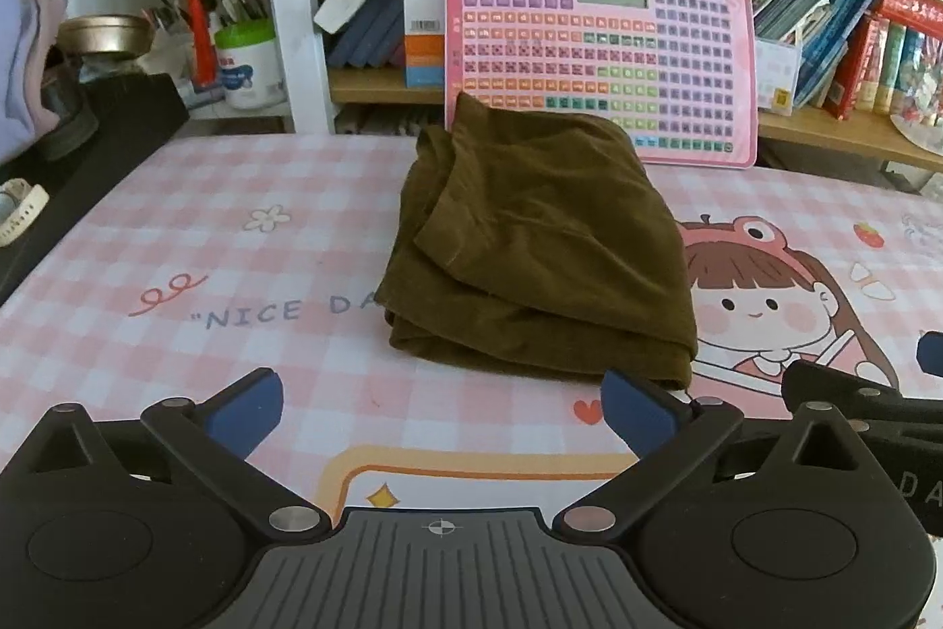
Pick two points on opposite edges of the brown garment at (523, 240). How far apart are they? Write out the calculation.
True span ≈ 16.8 cm
Edge pixels: (398, 217), (686, 270)
Span in pixels = √((686 − 398)² + (270 − 217)²) = 293 px
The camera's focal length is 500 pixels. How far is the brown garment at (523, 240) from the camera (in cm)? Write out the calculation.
Depth = focal length × true span / span in pixels = 500 × 16.8 / 293 = 28.7 cm
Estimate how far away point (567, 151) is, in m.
0.332
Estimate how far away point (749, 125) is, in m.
0.425
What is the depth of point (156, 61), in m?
0.561
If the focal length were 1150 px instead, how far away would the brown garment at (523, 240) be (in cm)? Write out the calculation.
Depth = focal length × true span / span in pixels = 1150 × 16.8 / 293 = 65.9 cm
